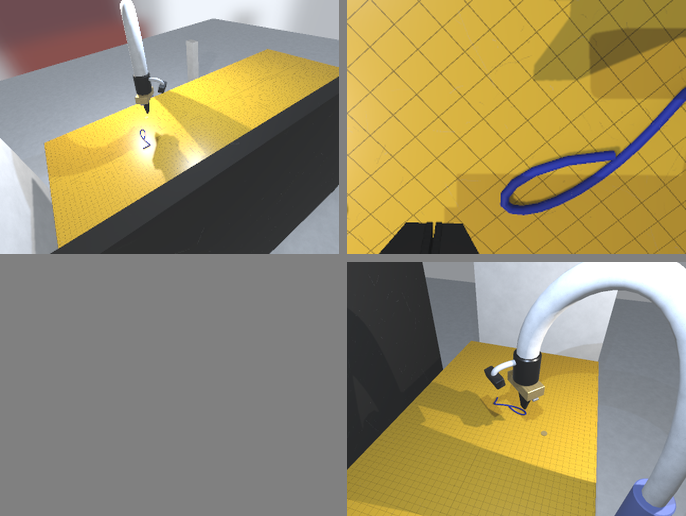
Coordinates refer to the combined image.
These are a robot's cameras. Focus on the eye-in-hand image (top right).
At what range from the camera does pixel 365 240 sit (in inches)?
8.59

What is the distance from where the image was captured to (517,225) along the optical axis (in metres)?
0.229

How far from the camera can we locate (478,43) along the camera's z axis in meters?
0.190

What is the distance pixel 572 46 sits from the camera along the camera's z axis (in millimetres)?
198

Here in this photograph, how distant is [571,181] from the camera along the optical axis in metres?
0.225
